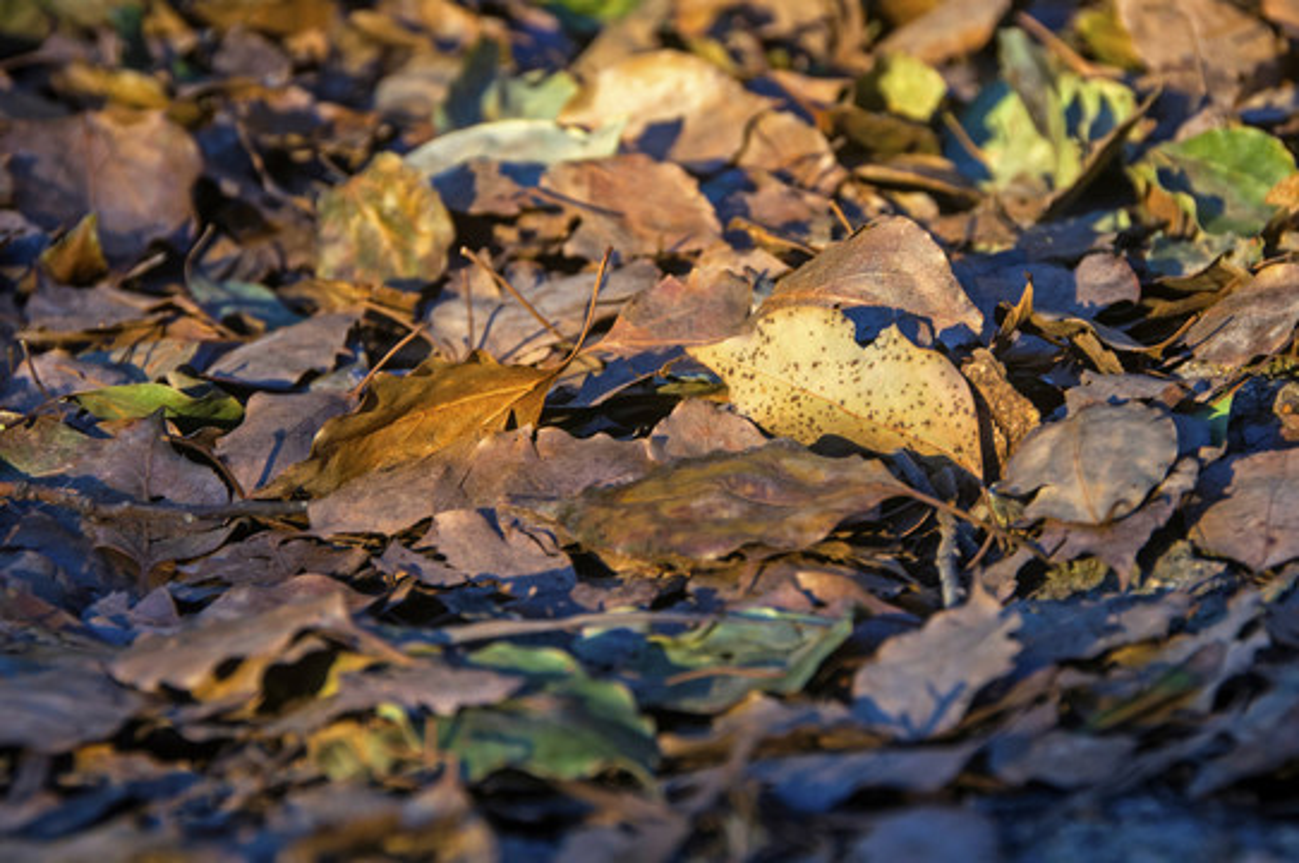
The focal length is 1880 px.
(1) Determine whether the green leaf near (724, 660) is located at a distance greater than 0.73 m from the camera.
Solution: No.
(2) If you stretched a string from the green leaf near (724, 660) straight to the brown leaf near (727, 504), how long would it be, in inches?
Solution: About 1.4 in.
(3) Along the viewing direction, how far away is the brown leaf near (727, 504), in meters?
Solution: About 0.380 m.
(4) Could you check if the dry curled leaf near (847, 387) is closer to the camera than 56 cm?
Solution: Yes.
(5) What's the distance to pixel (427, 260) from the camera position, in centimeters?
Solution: About 50.6 cm.
